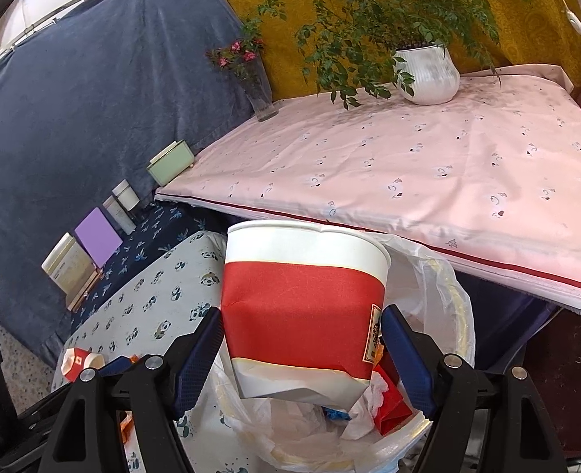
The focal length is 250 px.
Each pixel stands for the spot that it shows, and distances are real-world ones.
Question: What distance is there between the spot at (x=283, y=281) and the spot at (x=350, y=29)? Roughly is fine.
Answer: 0.57 m

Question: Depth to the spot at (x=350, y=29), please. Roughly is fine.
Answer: 0.40 m

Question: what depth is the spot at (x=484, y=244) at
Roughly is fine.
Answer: 0.17 m

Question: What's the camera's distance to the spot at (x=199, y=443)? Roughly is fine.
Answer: 0.17 m

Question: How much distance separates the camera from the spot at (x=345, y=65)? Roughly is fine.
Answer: 0.46 m

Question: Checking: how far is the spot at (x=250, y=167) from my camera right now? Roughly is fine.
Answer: 0.58 m

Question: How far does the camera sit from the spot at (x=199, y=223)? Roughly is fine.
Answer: 0.86 m

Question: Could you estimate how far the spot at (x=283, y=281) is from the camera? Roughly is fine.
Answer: 0.11 m

